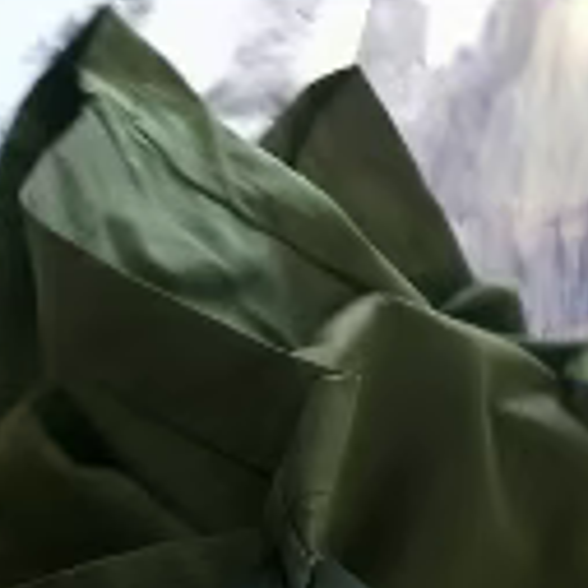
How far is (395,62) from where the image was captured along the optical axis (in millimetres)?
518

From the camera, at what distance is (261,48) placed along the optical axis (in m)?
0.441

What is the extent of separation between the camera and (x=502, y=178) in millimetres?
591

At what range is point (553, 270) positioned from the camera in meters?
0.627

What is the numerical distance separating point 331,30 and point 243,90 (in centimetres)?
6.9

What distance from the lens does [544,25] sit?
2.122 feet

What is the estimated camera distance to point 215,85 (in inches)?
16.42

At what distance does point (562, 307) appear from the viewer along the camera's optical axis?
25.09 inches

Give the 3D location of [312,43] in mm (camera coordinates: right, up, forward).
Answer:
(7, 102, 467)

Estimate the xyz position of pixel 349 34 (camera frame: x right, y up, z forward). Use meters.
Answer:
(0.024, 0.111, 0.490)

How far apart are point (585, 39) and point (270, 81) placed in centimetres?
31.6

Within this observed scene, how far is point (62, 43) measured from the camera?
364mm

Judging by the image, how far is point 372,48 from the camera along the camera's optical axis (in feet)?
1.652

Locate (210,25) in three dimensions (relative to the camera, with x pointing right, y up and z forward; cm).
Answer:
(-3.1, 9.8, 41.9)
